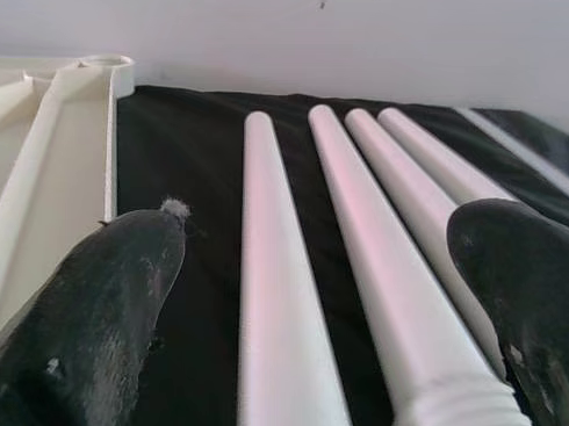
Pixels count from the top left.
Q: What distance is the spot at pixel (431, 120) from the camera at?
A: Looks like 54.5 cm.
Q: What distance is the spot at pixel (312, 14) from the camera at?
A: Looks like 53.5 cm.
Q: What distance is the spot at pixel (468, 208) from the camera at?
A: Looks like 10.0 cm.
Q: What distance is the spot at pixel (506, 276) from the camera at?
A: Looks like 8.3 cm.
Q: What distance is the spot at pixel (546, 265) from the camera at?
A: Looks like 7.5 cm.
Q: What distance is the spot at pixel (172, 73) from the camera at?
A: Looks like 53.8 cm.
